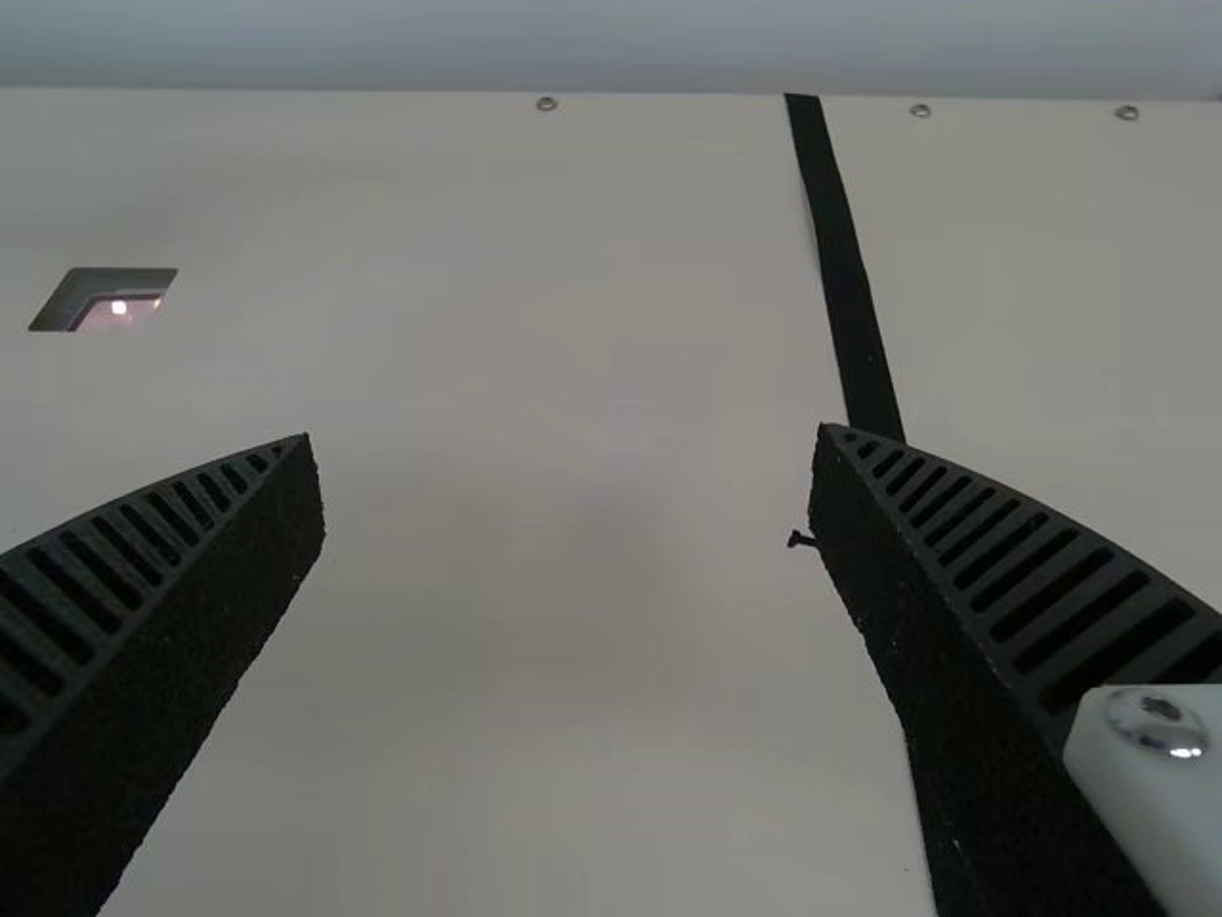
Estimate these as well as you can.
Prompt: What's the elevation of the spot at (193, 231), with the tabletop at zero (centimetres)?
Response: Its height is 0.0 centimetres.

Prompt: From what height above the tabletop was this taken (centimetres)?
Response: It's 27.0 centimetres up.

